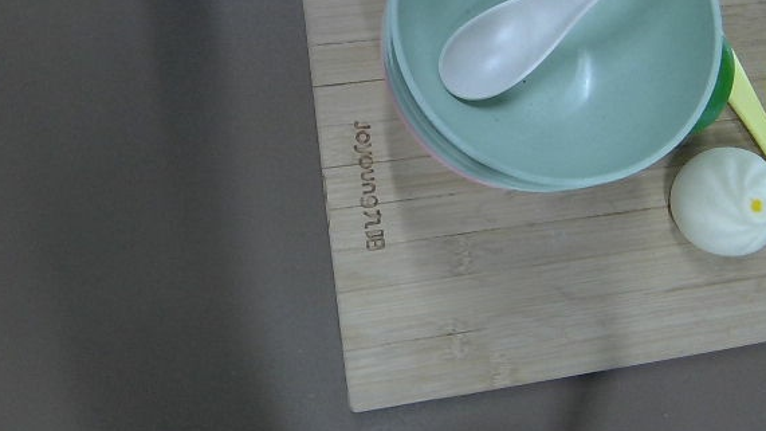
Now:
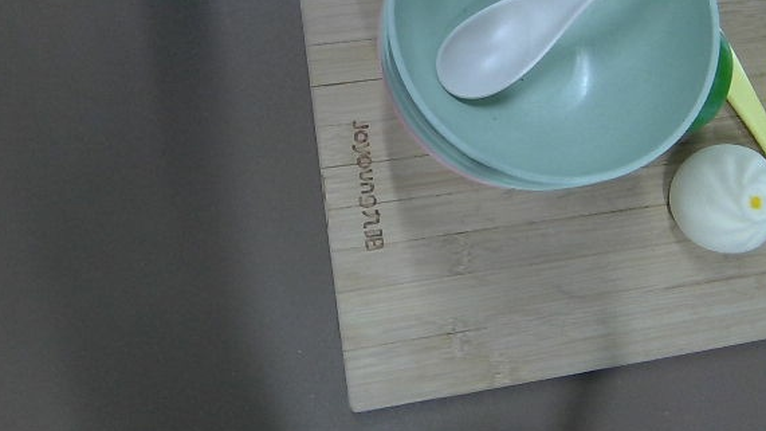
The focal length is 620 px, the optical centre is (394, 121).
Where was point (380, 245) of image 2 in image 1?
[381, 245]
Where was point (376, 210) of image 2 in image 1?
[377, 210]
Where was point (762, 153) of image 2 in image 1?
[763, 156]
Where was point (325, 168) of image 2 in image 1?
[326, 168]
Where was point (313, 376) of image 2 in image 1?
[313, 376]
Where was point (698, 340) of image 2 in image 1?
[698, 342]
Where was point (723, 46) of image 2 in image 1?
[725, 49]
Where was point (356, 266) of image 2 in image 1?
[357, 266]
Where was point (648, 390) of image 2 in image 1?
[648, 392]
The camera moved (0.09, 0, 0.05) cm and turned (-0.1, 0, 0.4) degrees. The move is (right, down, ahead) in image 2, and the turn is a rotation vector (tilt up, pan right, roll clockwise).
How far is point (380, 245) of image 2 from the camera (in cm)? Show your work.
Same point in image 1: (381, 245)
Lens distortion: small
With the camera's turn undone = (381, 245) rotated by (0.1, 0, -0.4) degrees = (382, 244)
Disparity in x = 382 − 380 = 2 px, too small to triangulate
Depth by eye ≈ 33.7 cm
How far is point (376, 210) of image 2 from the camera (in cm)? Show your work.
Same point in image 1: (377, 210)
Lens distortion: small
With the camera's turn undone = (377, 210) rotated by (0.1, 0, -0.4) degrees = (378, 209)
Disparity in x = 378 − 376 = 2 px, too small to triangulate
Depth by eye ≈ 33.8 cm
